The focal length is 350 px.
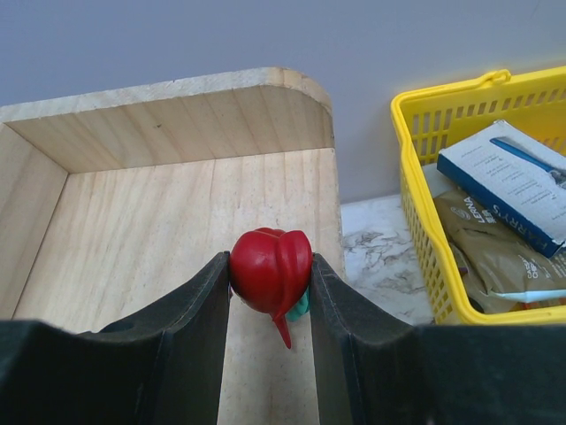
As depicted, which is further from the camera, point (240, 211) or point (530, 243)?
point (530, 243)

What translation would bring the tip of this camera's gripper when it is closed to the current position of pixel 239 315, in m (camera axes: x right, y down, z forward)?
(-0.017, 0.030, 0.023)

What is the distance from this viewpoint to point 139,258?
0.646 ft

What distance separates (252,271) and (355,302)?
5.0cm

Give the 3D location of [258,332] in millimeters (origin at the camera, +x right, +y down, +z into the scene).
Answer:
(-13, 55, 166)

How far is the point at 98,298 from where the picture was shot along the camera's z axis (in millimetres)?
189

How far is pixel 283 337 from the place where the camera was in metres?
0.148

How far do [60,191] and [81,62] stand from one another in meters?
0.232

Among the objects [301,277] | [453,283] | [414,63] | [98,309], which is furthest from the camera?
[414,63]

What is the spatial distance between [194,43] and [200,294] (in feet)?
1.194

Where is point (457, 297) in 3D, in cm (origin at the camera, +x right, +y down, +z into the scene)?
(16.8, 7.8, 33.6)

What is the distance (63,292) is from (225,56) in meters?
0.312

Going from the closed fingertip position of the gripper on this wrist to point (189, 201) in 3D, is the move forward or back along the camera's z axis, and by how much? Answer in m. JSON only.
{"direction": "forward", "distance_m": 0.061}

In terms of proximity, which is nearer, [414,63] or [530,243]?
[530,243]

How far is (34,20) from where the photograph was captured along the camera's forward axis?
1.116ft

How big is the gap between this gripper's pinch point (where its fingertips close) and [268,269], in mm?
21

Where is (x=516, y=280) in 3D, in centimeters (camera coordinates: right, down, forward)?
(24.3, 6.7, 36.0)

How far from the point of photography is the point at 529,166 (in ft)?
1.443

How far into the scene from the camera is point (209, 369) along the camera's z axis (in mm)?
100

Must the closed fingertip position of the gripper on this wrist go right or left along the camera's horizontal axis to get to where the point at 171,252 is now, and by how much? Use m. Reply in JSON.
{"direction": "left", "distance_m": 0.058}

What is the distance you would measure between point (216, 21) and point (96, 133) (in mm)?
228

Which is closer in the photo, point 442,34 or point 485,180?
point 442,34

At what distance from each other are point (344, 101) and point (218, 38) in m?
0.186

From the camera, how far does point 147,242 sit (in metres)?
0.201

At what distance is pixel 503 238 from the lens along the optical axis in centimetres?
40.6

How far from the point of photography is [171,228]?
0.203m

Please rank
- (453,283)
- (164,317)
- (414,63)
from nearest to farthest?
(164,317), (453,283), (414,63)
